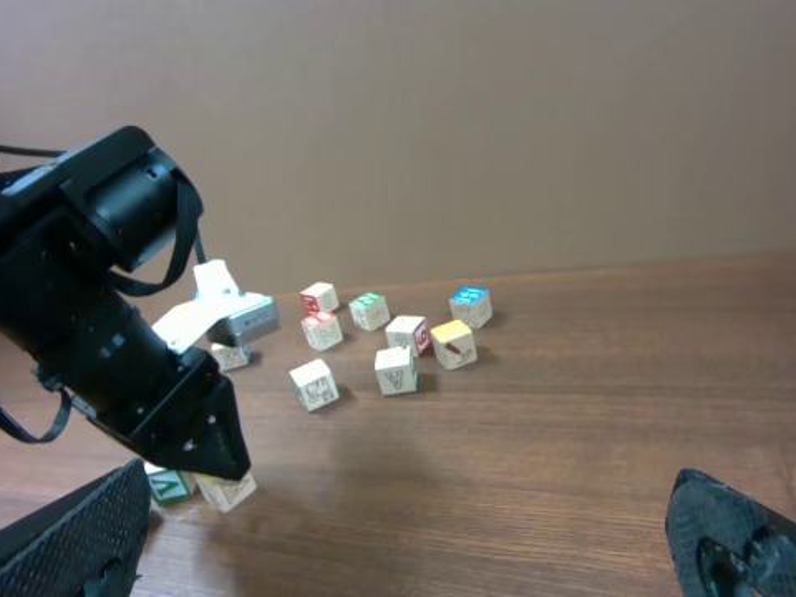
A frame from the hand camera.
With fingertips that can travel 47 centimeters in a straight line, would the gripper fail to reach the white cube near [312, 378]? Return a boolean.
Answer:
false
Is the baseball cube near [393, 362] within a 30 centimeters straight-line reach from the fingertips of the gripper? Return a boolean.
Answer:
false
